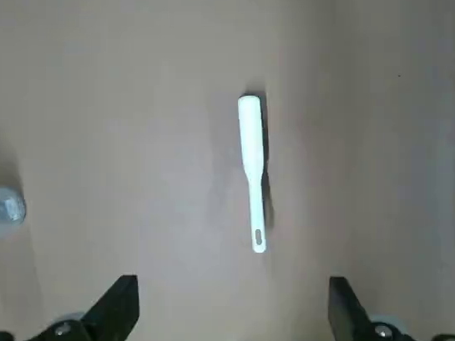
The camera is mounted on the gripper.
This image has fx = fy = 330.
Along the hand's up/down axis, how far is the white brush @ (250, 118) from the gripper's pointing line? I need it in metres. Roughly is fine. Tell me briefly.
Just 0.10 m up.

Distance from the jaw tips to the white brush @ (250, 118) along the approach axis? I need it in metres. Roughly is fine. Tell me briefly.
0.43 m or so.

